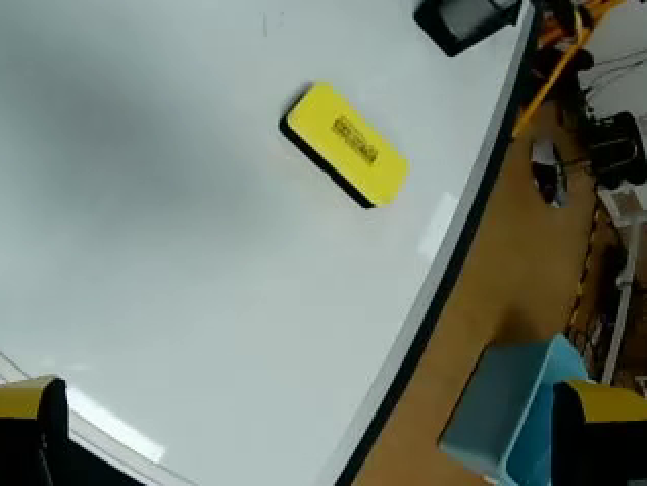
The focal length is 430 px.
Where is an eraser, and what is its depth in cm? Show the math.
Position in the image: (345, 143)
Endpoints: (296, 97), (396, 197)
Apparent size = √((396 − 296)² + (197 − 97)²) = 141 px
True size ≈ 11.5 cm
Distance = focal length × true size / apparent size = 430 × 11.5 / 141 = 35.1 cm
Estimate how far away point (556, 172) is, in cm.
191.9
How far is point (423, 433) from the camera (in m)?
1.29
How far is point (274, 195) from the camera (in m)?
0.33
